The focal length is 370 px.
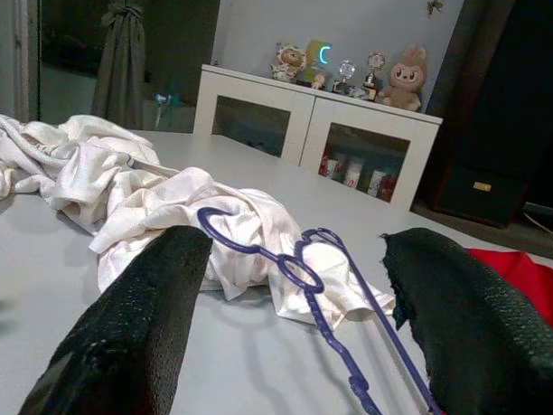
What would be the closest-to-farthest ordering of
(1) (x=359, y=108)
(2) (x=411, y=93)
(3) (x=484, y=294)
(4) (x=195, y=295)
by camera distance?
1. (3) (x=484, y=294)
2. (4) (x=195, y=295)
3. (1) (x=359, y=108)
4. (2) (x=411, y=93)

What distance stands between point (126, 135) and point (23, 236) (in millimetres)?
216

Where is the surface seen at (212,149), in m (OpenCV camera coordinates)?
(-0.153, -0.139, 0.872)

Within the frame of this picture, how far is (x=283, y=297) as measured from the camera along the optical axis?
0.306 meters

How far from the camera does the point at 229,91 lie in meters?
1.211

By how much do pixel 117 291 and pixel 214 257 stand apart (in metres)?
0.206

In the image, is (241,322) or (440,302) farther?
(241,322)

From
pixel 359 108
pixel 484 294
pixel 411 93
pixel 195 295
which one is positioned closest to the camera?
pixel 484 294

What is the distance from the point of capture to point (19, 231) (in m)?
0.332

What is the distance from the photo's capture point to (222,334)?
0.266 metres

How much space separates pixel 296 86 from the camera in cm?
116.2

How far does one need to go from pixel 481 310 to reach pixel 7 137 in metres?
0.491

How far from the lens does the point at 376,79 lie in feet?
4.823

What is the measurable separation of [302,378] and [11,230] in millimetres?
288

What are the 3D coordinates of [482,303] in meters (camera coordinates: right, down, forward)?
(0.037, 0.017, 0.066)

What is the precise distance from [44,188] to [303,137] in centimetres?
90.6

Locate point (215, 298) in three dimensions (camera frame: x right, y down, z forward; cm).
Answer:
(-5.1, 7.6, 30.4)

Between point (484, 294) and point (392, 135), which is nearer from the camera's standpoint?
point (484, 294)

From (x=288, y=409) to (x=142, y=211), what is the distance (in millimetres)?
206

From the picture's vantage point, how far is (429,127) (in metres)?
1.122

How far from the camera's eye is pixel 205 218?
0.270 metres

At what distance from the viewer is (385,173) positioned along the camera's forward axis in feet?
4.149

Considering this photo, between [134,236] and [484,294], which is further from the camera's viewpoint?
[134,236]
